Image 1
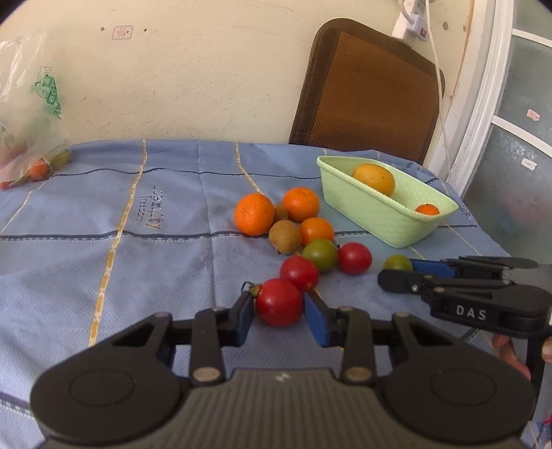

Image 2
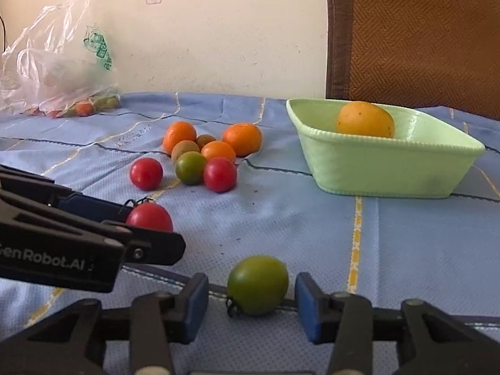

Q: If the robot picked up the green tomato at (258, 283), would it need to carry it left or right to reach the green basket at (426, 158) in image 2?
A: Right
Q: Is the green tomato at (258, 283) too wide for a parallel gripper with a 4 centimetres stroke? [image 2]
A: Nope
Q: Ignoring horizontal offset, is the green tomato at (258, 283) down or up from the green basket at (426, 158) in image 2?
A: Down
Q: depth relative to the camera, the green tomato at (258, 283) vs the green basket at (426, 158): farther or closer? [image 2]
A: Closer
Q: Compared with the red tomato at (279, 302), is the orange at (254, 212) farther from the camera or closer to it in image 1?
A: Farther
